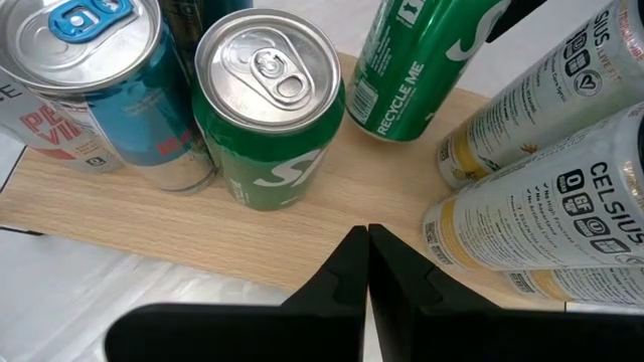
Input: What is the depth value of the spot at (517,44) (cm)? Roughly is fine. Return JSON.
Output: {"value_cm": 37}
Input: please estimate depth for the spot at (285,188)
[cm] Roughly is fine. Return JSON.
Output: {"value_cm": 17}
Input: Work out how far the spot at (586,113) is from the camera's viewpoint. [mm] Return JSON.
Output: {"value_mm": 145}
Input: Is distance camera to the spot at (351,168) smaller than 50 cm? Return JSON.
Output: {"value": true}
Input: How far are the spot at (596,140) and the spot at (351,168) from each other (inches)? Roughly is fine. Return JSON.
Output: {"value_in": 6}
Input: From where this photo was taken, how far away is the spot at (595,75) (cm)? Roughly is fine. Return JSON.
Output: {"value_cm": 13}
